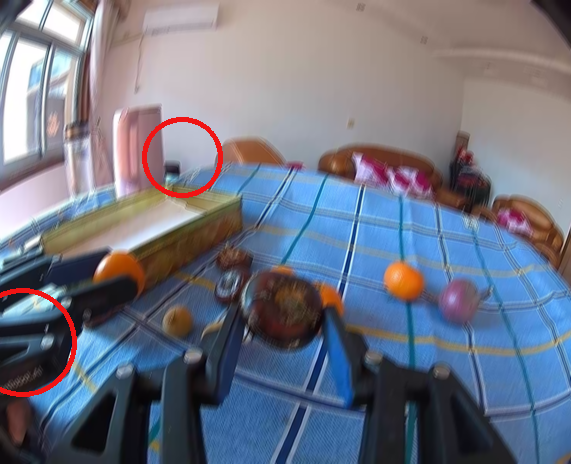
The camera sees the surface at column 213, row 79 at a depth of 2.021 metres.
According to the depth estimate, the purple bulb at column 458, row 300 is 0.178 metres from the camera.
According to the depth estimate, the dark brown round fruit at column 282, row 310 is 0.099 metres from the camera.
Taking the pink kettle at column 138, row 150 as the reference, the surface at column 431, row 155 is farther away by 2.792 metres.
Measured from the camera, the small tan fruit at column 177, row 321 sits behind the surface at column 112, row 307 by 0.061 metres.
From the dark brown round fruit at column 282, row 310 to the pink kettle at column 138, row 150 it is 0.499 metres.
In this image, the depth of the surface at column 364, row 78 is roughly 2.453 metres.
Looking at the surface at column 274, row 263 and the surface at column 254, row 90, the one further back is the surface at column 254, row 90.
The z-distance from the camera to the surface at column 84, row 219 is 0.273 metres.
